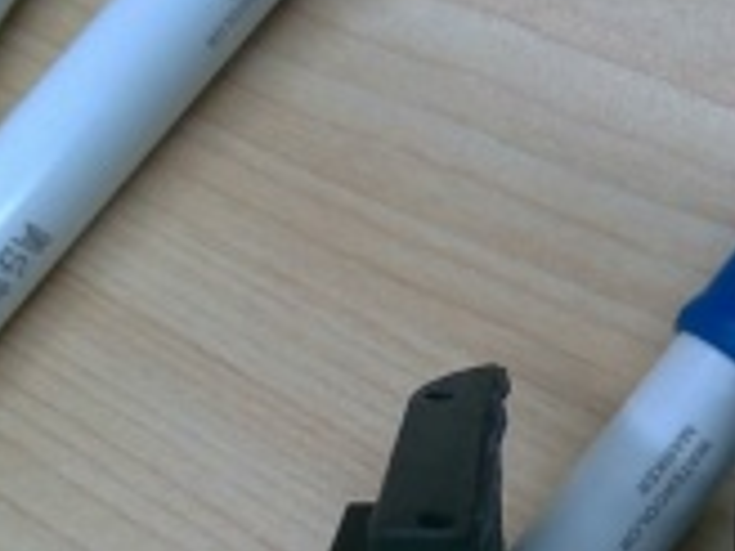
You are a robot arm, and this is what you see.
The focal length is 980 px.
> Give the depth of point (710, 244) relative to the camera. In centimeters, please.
About 12.0 cm.
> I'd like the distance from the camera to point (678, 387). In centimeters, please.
About 10.5 cm.
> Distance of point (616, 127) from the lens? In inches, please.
About 5.0 in.
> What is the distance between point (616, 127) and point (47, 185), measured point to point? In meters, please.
About 0.071 m.
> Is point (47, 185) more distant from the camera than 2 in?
Yes.
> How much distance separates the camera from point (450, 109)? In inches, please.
About 5.2 in.
